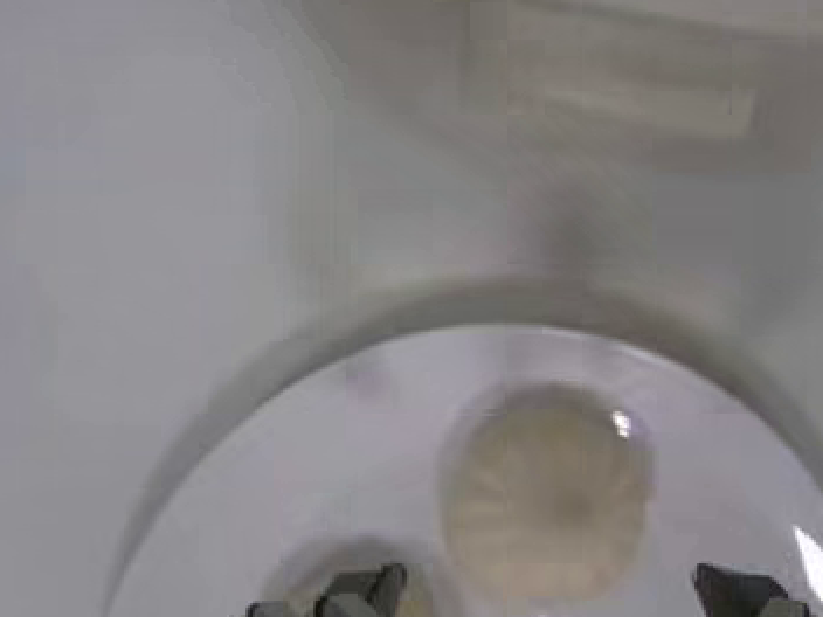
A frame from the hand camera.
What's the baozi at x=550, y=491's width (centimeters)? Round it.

9

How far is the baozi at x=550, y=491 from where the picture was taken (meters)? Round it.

0.31

